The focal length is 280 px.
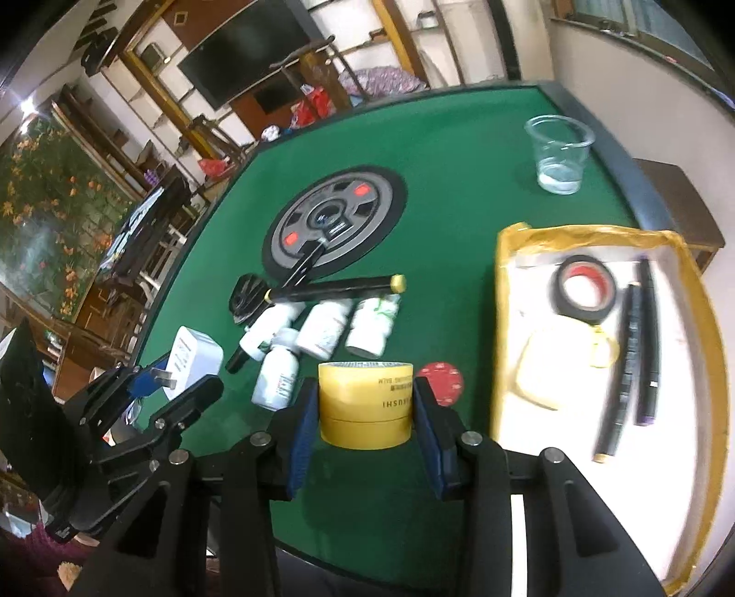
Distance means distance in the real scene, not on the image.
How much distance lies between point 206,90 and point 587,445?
297.0 cm

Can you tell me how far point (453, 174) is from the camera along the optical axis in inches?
13.02

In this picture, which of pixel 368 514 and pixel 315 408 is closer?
pixel 315 408

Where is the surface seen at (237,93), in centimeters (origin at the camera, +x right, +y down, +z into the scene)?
(-111.1, -186.3, 172.3)

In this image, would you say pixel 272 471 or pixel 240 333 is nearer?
pixel 272 471

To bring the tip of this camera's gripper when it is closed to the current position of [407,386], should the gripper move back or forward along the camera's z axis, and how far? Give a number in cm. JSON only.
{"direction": "back", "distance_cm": 2.6}

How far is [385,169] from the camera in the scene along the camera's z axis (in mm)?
391

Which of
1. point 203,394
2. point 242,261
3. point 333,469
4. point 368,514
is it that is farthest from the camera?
point 242,261

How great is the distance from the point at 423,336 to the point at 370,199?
21.6 centimetres

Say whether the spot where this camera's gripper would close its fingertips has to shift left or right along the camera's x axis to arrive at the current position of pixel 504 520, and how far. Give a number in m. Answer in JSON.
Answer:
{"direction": "right", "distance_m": 0.029}

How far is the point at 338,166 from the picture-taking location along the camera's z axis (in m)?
0.46

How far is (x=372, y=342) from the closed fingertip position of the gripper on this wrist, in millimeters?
96

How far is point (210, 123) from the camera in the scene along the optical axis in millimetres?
1253

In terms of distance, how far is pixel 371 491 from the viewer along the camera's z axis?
18.8 centimetres

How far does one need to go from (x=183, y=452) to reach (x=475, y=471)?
3.36 inches

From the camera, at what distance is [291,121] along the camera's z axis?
193.6cm

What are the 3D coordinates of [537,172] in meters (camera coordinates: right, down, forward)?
(0.216, -0.172, 0.277)

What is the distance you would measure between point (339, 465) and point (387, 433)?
0.470 feet

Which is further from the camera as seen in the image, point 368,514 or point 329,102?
point 329,102

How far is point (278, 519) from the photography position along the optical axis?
0.20 m

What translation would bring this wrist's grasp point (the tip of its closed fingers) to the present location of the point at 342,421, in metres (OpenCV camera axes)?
(-0.010, 0.004, -0.032)

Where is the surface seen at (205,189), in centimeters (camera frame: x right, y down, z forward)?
(-161.0, -120.1, 232.6)

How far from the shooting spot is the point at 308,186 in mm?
460

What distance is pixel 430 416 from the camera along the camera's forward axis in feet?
0.29

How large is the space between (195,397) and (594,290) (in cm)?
29.4

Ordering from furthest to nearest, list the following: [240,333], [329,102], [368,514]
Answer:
1. [329,102]
2. [240,333]
3. [368,514]

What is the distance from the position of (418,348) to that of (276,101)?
2623 millimetres
